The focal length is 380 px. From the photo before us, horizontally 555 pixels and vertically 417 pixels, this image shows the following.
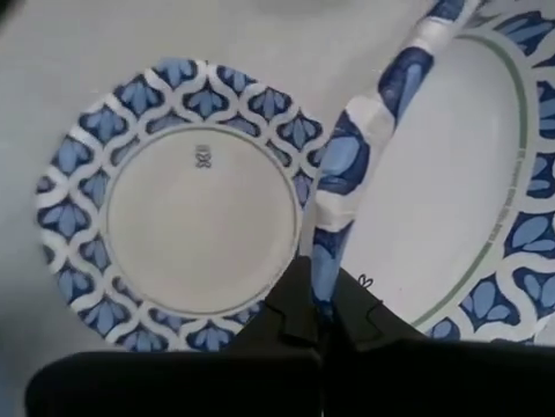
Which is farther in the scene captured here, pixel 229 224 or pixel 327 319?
pixel 229 224

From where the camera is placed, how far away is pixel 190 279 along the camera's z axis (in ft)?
0.763

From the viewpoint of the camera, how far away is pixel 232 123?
9.55 inches

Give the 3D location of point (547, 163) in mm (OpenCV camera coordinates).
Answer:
(125, -21, 173)

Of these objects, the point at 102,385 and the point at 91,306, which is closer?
the point at 102,385

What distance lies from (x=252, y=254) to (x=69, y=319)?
4.64 inches

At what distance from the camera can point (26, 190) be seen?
0.745 ft

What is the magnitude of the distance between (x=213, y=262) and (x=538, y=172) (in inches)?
7.19

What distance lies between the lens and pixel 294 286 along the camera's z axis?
83mm

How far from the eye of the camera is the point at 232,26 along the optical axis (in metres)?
0.295

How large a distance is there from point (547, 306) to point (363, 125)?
0.145m

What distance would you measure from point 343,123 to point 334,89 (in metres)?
0.246

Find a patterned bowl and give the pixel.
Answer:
(438,174)

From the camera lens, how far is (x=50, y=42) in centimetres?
24.8

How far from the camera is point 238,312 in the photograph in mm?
231

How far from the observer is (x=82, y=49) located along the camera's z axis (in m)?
0.254

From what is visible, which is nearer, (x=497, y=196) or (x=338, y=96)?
(x=497, y=196)

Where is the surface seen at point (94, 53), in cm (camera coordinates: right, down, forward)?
(-12.8, -10.7, 25.6)
